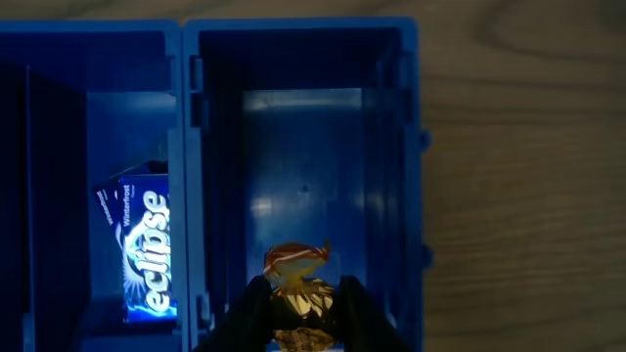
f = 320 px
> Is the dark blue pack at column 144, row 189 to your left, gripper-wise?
Yes.
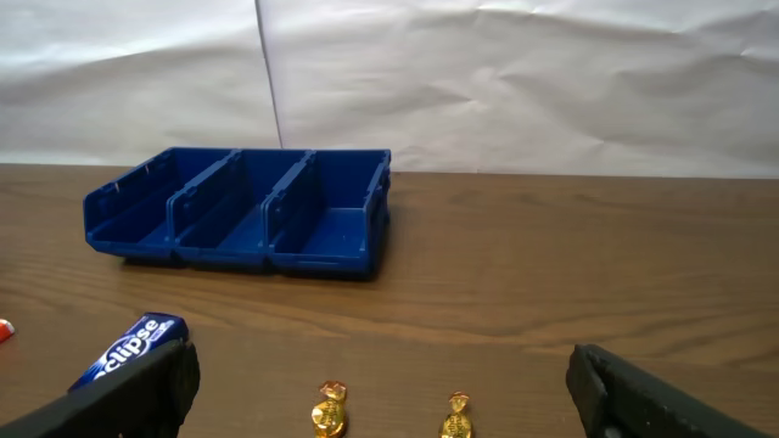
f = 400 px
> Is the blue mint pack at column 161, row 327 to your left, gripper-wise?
Yes.
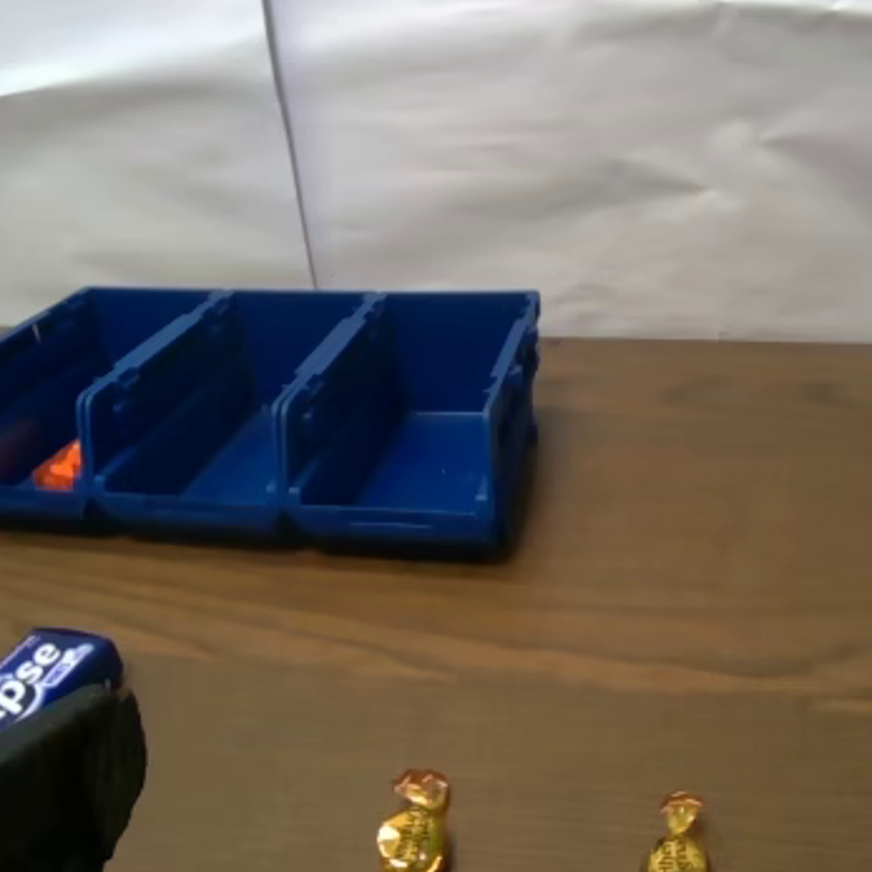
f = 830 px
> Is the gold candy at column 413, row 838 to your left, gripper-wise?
Yes.
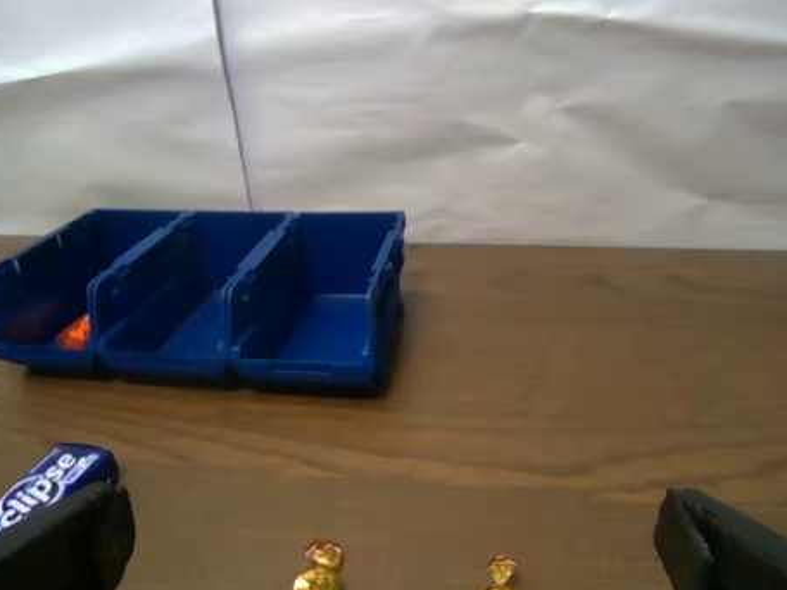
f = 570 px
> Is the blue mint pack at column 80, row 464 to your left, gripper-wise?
Yes.
